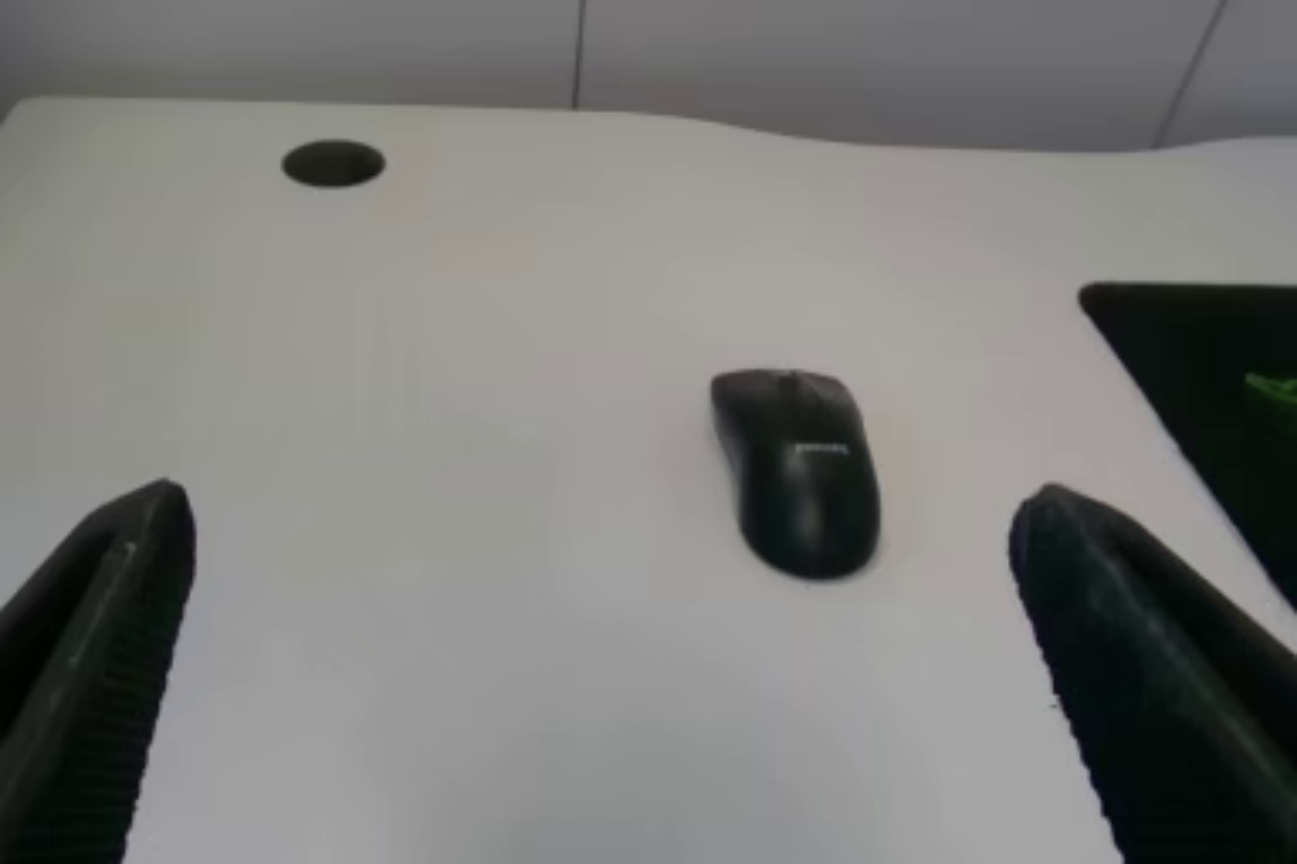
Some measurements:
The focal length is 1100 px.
camera depth of the mouse: 0.432 m
the mouse width (real): 0.051 m
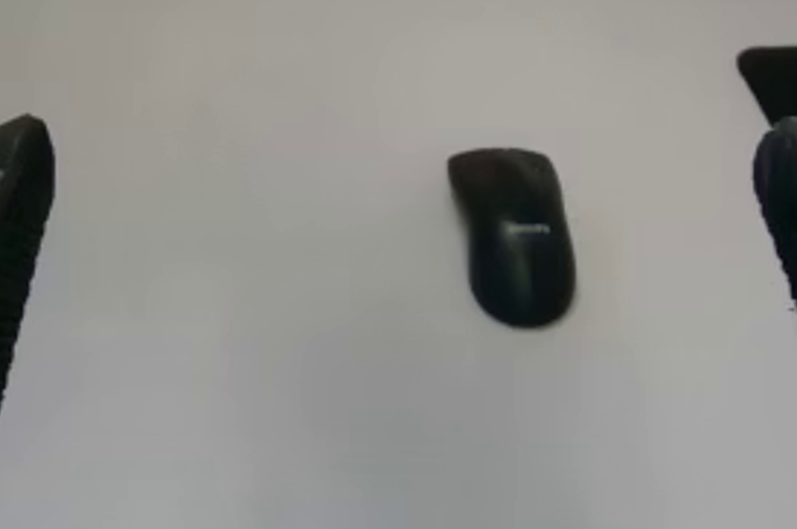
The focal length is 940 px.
camera depth of the mouse: 0.491 m
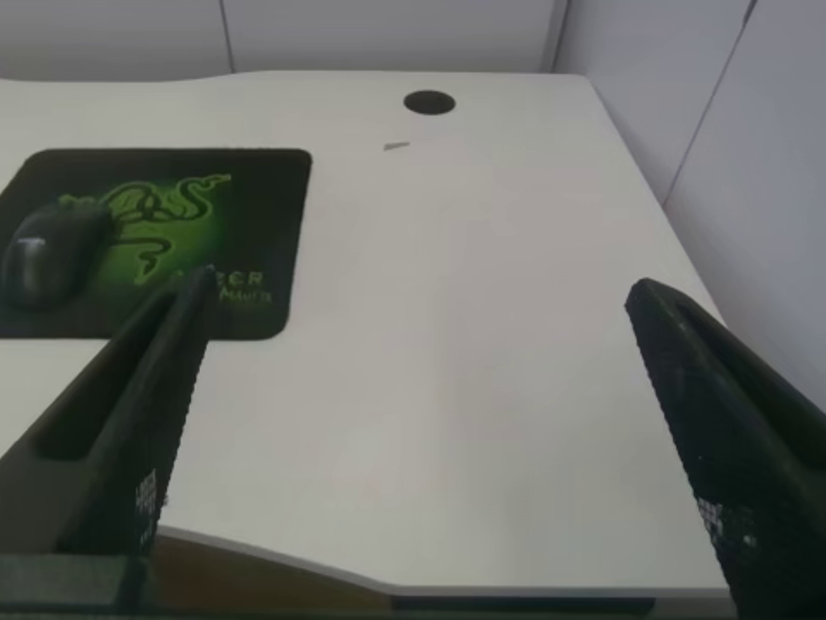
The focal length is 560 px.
camera depth of the mouse: 0.414 m
